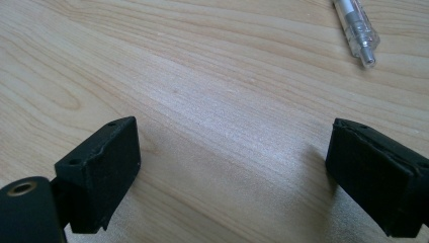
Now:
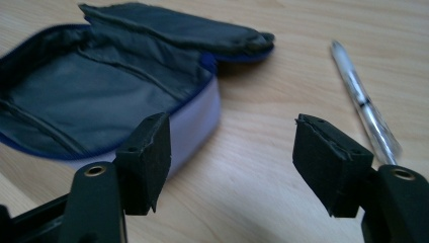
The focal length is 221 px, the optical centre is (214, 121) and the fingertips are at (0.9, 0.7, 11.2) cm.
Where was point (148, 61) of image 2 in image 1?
out of view
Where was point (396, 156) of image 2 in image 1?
[372, 48]
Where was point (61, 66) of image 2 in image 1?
out of view
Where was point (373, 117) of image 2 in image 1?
[350, 3]
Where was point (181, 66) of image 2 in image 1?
out of view
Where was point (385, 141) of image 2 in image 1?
[362, 29]
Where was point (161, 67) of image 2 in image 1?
out of view
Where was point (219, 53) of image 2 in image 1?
out of view
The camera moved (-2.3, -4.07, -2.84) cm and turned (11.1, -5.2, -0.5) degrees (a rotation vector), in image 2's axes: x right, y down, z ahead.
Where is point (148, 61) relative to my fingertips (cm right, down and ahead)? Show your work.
In image 1: out of view, so can't triangulate
Depth by eye ≈ 22.4 cm
Right of the camera = (x - centre x) × depth / focal length = (148 - 214) × 22.4 / 221 = -6.7 cm
Down from the camera = (y - centre y) × depth / focal length = (61 - 121) × 22.4 / 221 = -6.1 cm
Offset = (right, down, depth) - fingertips = (-6.7, -6.1, 22.4) - (0.9, 0.7, 11.2) = (-7.6, -6.8, 11.2) cm
Between the fingers? no
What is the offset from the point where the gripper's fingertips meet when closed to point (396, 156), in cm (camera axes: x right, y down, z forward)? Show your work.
In image 1: (372, 48)
Lens distortion: small
Corrected for the turn = (372, 48) rotated by (-11.1, 5.2, 0.5) degrees = (397, 91)
Parallax in y = 91 - 156 = -65 px
Pixels from centre = 91 - 121 = -30 px
Depth = (focal length × move down - pixels from centre × move ahead) / parallax = (221 × (-4.07) - (-30) × (-2.84)) / (-65) = (-899.47 - 85.2) / (-65) = -984.67 / (-65) = 15.1 cm
Right of the camera ≈ 12.6 cm
Down from the camera ≈ 2.4 cm
Offset = (right, down, depth) - fingertips = (12.6, 2.4, 15.1) - (0.9, 0.7, 11.2) = (11.7, 1.7, 3.9) cm
Between the fingers? no
